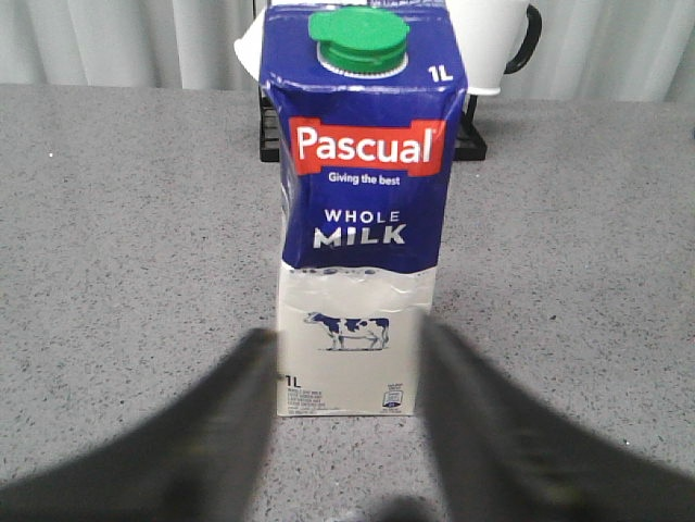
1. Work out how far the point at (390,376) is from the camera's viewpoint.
0.272 m
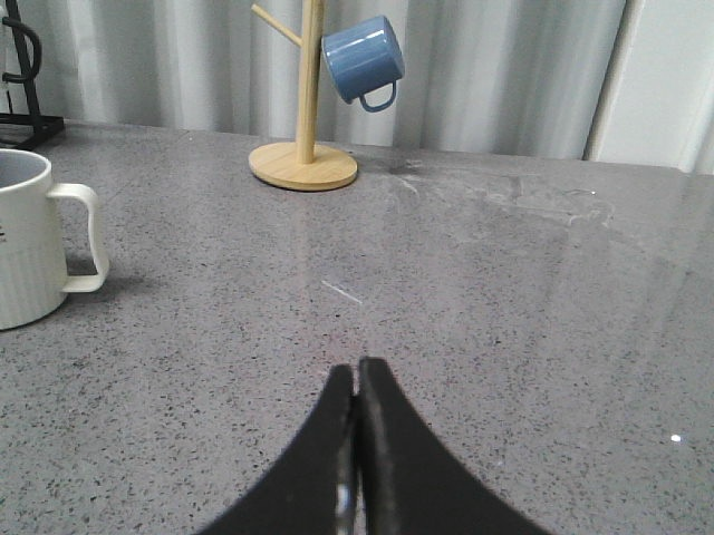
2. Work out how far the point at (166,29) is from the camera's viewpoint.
0.713 m
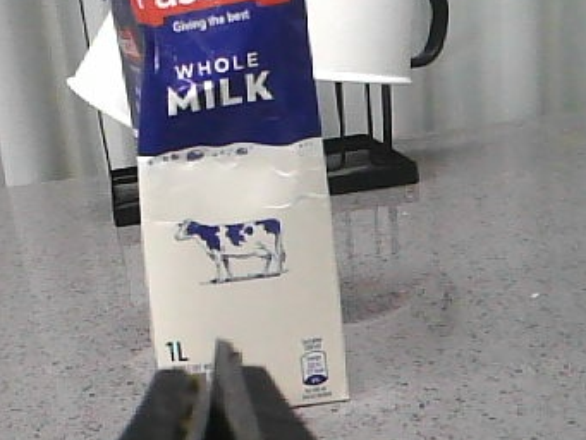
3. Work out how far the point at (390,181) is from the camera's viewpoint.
0.643 m
